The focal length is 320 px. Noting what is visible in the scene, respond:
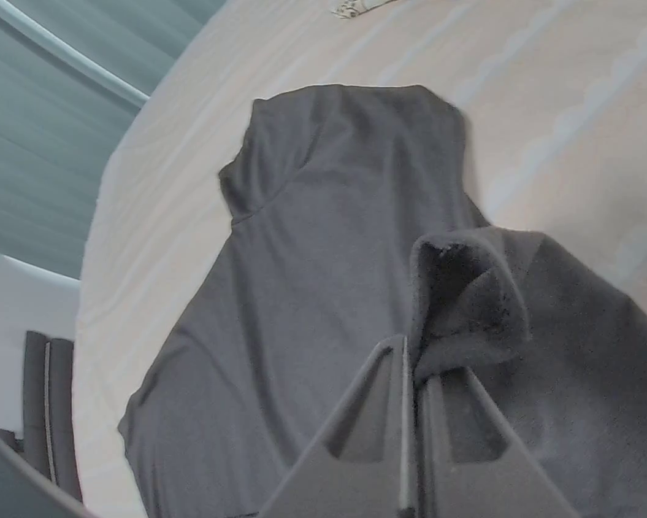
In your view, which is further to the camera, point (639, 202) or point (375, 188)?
point (375, 188)

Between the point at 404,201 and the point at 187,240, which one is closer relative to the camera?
the point at 404,201

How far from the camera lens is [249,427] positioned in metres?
0.27

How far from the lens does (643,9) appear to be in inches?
3.75

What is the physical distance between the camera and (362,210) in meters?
0.23

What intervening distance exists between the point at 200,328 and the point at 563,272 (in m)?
0.34

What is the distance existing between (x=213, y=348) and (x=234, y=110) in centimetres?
32.7

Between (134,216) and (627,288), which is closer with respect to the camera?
(627,288)

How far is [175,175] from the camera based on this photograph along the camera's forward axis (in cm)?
54.5

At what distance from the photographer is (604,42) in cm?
11.9

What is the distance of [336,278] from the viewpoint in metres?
0.23

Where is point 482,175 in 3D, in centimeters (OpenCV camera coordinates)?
(9.7, -4.9, 17.3)

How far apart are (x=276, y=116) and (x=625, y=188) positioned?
1.072ft

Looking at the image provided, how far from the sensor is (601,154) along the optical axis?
4.83 inches

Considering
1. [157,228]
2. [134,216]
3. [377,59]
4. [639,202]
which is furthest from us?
[134,216]

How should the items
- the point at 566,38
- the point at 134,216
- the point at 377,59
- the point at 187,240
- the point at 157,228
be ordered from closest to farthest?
the point at 566,38
the point at 377,59
the point at 187,240
the point at 157,228
the point at 134,216

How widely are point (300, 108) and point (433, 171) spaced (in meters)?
0.17

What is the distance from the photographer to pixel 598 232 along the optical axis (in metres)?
0.12

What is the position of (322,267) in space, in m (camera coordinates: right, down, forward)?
(-0.001, 0.006, 0.244)

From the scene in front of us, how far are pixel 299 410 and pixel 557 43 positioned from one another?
318mm

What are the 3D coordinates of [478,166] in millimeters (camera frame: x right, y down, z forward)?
(95, -55, 175)

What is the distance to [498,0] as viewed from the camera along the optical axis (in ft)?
0.58

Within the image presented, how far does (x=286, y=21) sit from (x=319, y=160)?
1.159 feet
